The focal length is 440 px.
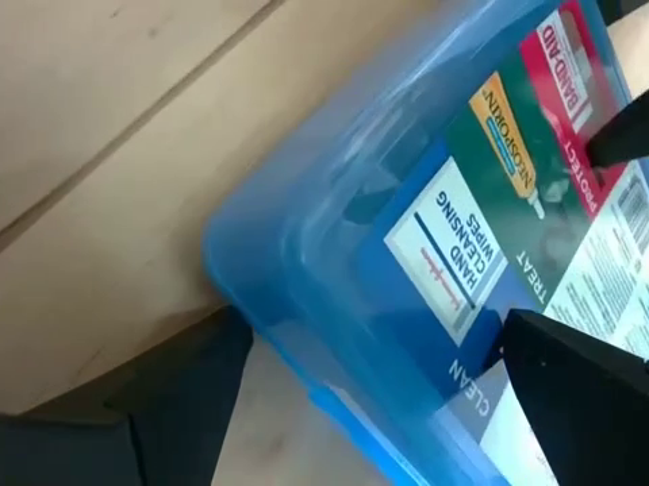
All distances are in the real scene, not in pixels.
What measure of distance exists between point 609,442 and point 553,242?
63 millimetres

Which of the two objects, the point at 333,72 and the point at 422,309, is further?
the point at 333,72

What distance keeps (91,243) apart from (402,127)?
0.067 m

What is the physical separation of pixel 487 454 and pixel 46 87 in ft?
0.400

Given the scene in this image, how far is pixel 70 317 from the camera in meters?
0.084

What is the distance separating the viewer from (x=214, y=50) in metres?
0.099

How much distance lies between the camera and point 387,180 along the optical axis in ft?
0.289

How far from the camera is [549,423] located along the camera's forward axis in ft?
0.276

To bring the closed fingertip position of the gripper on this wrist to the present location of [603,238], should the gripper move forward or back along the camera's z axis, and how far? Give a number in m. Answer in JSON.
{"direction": "forward", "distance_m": 0.026}

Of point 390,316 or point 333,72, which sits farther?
point 333,72

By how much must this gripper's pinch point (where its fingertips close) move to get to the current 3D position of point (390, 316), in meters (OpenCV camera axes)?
(0.001, -0.005, -0.022)

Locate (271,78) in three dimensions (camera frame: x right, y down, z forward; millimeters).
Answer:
(-13, -40, 107)

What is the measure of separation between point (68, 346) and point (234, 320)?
0.105 ft

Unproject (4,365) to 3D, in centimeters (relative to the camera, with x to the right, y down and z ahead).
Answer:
(-5.7, 2.2, 7.9)

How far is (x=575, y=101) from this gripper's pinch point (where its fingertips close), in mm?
89

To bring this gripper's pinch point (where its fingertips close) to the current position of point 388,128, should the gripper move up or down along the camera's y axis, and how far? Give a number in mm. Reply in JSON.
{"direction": "up", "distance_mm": 44}

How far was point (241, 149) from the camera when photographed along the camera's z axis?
0.103 m

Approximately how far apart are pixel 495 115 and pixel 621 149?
5.0cm

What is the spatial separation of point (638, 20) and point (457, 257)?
0.218 meters

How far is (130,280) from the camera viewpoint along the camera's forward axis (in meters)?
0.090

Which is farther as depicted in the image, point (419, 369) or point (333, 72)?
point (333, 72)

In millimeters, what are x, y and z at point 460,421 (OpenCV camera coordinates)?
(30, 40, 96)

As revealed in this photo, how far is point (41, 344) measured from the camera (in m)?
0.081

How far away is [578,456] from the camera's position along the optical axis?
7.6 cm

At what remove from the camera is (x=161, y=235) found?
9.3cm
